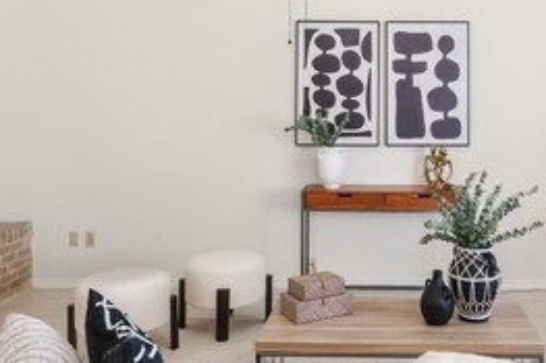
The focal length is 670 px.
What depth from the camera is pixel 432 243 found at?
4666mm

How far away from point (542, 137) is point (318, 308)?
99.6 inches

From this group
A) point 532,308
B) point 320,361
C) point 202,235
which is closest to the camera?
point 320,361

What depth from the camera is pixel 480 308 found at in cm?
269

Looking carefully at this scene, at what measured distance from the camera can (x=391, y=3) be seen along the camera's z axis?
458cm

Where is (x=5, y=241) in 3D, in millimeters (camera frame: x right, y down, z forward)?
(-1731, 376, 4856)

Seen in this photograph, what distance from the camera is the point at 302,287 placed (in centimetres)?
284

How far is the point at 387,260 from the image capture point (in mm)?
4803

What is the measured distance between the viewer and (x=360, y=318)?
9.34 feet

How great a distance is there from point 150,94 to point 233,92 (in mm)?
593

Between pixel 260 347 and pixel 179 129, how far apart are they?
8.51ft

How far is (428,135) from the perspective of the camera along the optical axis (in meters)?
4.61

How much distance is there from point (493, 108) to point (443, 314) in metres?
2.31

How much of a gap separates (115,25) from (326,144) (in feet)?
5.74

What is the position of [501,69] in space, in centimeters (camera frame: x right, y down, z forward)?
(162, -79, 450)

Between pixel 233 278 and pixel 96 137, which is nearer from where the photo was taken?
pixel 233 278

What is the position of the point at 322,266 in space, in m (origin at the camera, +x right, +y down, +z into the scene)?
(0.38, 0.61, 4.90)

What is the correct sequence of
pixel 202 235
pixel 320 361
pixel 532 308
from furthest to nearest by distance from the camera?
pixel 202 235 > pixel 532 308 > pixel 320 361

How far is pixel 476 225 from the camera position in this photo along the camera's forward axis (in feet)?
8.80

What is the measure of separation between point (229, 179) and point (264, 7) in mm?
1254

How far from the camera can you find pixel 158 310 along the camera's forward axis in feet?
12.7

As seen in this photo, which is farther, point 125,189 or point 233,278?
point 125,189

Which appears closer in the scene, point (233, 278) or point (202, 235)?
point (233, 278)
